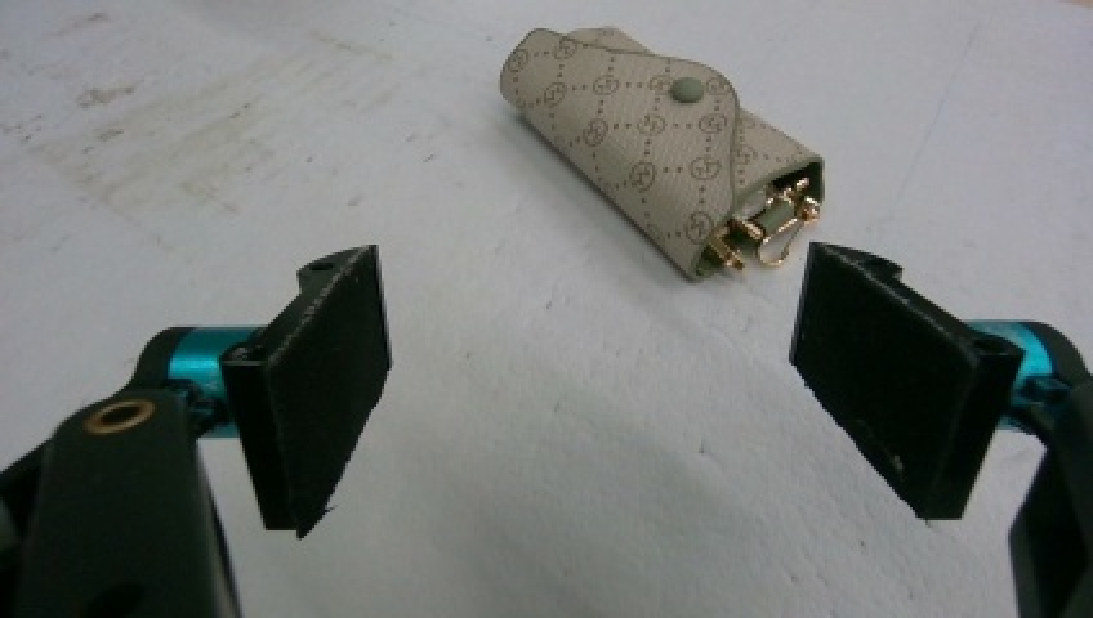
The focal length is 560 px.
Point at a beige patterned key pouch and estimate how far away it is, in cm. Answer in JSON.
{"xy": [715, 184], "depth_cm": 15.5}
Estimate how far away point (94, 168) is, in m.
0.202
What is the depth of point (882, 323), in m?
0.086
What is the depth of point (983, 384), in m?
0.071
